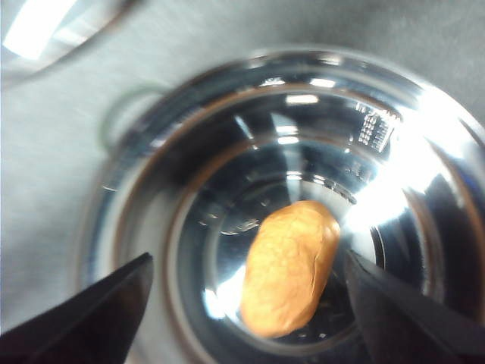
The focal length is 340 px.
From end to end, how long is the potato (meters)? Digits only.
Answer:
0.082
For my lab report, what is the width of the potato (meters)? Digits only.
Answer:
0.049
